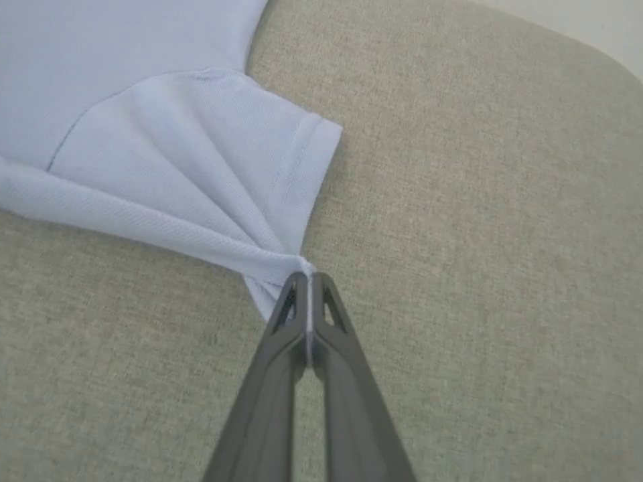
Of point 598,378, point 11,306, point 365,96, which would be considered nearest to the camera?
point 11,306

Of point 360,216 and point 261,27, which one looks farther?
point 261,27

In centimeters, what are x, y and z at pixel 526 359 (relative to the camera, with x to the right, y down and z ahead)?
(9.4, 5.4, 15.3)

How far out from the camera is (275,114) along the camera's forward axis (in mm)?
169

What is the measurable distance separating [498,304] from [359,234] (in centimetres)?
7.4

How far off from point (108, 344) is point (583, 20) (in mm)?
561

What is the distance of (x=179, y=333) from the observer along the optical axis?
0.13m

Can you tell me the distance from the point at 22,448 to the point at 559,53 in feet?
1.38

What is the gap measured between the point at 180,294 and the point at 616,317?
0.711 feet

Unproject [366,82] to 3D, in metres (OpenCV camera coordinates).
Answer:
(0.028, -0.097, 0.204)

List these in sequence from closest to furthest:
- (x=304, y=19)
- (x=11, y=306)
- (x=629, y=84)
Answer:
(x=11, y=306)
(x=304, y=19)
(x=629, y=84)

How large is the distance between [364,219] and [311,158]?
0.04m

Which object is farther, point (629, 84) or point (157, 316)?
point (629, 84)

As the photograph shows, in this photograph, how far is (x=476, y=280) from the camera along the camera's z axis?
16.2 cm

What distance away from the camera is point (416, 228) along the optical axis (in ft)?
0.55

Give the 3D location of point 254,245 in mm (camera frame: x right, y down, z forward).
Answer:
(-29, 2, 142)

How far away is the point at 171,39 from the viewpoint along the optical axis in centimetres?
18.0

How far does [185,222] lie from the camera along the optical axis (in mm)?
136

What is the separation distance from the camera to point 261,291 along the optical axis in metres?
0.14

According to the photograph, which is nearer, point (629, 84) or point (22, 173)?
point (22, 173)

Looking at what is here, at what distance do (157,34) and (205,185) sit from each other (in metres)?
0.10

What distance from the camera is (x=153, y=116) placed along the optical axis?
15.7 centimetres

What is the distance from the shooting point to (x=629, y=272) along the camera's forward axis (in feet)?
0.61
